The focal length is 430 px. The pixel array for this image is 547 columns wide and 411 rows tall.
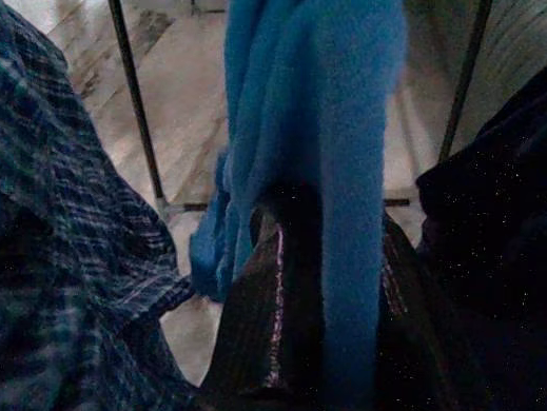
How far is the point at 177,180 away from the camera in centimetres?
90.8

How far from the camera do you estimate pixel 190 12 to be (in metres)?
1.136

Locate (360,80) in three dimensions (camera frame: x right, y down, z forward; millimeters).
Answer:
(12, -17, 57)

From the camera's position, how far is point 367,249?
0.188ft

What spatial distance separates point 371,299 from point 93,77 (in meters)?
1.139

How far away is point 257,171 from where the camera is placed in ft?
0.288

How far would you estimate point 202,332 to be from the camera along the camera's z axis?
770mm

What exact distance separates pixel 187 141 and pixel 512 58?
0.645 metres

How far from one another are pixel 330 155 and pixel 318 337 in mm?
25

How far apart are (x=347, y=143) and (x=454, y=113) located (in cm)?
71.9

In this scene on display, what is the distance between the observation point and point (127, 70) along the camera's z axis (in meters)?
0.701

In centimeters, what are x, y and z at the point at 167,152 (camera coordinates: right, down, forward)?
(-23.3, -11.8, 94.0)

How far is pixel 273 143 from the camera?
8.1 centimetres

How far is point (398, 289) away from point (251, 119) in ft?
0.141

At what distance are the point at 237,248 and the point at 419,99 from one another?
955mm

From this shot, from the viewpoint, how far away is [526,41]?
598mm

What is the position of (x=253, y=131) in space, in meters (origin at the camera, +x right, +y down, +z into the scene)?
(-0.004, -0.015, 0.085)

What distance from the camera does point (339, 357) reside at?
0.058 metres
